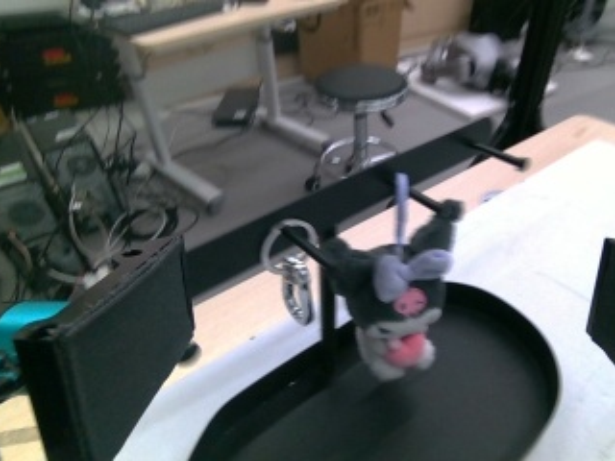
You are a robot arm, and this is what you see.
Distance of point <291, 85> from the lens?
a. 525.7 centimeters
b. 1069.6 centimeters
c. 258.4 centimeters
c.
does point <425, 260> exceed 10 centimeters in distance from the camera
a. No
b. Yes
b.
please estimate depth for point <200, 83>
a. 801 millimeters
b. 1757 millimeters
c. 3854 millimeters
b.
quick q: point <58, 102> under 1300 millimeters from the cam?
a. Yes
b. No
b.
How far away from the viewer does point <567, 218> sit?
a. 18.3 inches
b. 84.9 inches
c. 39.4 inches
a.
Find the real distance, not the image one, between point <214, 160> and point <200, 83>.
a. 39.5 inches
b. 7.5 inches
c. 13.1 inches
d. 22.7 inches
c.
